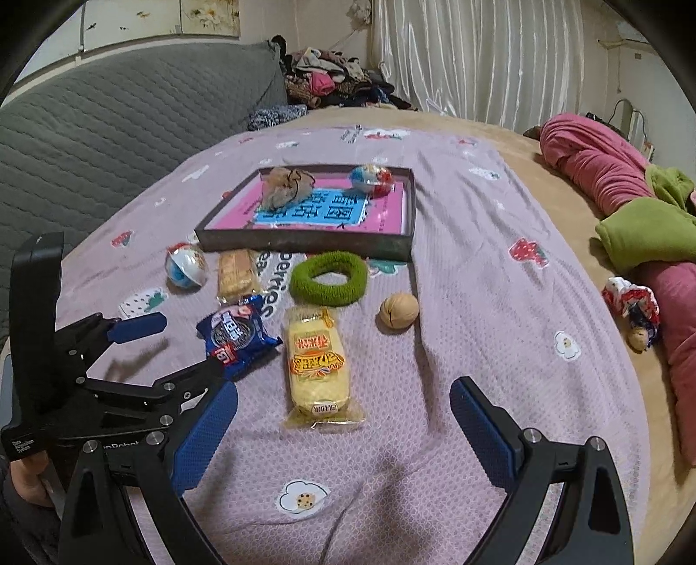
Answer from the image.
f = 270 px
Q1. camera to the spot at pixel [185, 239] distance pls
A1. Around 36.7 centimetres.

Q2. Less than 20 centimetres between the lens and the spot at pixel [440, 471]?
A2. yes

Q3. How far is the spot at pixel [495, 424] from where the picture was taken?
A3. Approximately 7.4 centimetres.

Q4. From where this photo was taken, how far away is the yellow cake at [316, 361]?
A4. It's roughly 18.0 centimetres from the lens.

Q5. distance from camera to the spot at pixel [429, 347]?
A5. Depth: 19.5 centimetres.

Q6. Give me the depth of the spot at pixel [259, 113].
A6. Roughly 107.3 centimetres.

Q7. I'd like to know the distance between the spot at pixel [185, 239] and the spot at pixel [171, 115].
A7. I get 75.2 centimetres.

